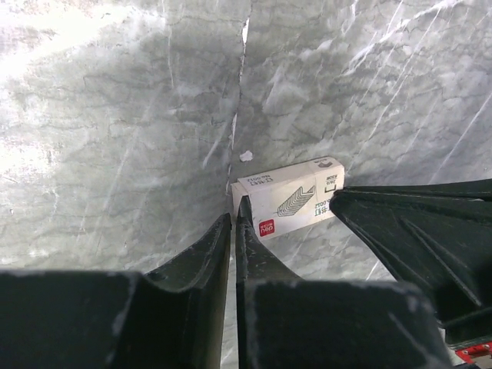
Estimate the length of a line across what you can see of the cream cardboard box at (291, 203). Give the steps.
Actual span ≈ 3.4 cm
Endpoints: (282, 168), (298, 228)
Span in pixels = √((298 - 282)² + (228 - 168)²) = 62 px
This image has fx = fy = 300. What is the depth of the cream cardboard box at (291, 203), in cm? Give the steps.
Distance = focal length · actual span / span in pixels = 300 · 3.4 / 62 = 16.5 cm
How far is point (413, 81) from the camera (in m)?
0.17
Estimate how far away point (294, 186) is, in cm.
15.1
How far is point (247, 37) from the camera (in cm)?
13.1
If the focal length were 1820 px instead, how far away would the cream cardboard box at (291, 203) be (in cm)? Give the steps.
Distance = focal length · actual span / span in pixels = 1820 · 3.4 / 62 = 99.8 cm
